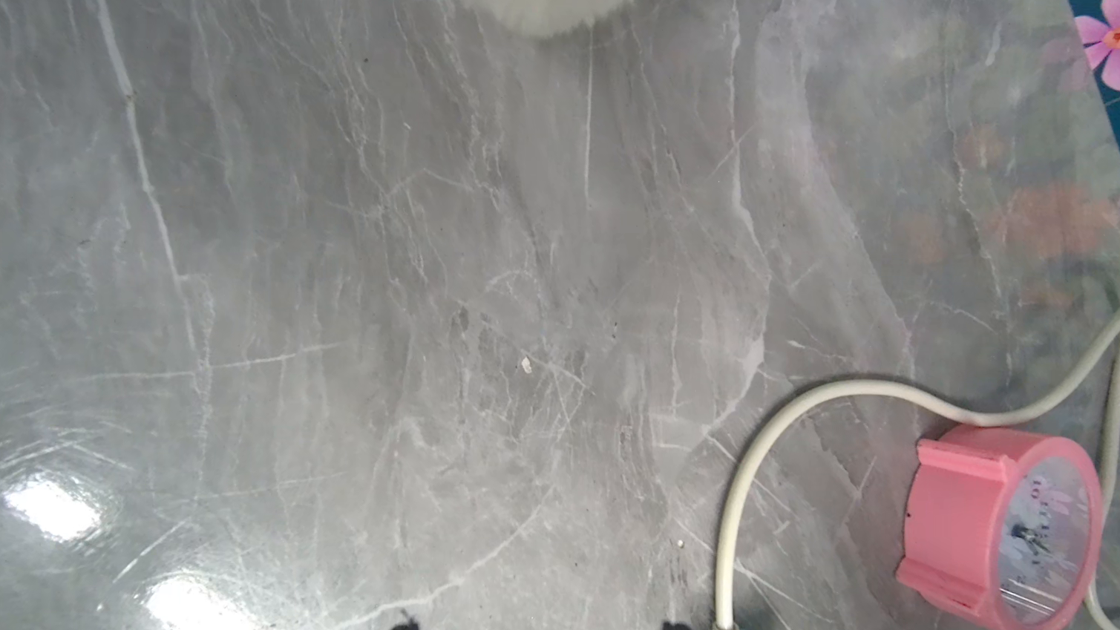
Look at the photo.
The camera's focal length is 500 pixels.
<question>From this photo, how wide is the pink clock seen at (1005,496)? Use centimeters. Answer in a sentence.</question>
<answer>The true width of the pink clock seen at (1005,496) is 10.8 centimeters.</answer>
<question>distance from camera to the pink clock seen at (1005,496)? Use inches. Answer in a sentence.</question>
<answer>The camera sees the pink clock seen at (1005,496) at a depth of 9.6 inches.</answer>
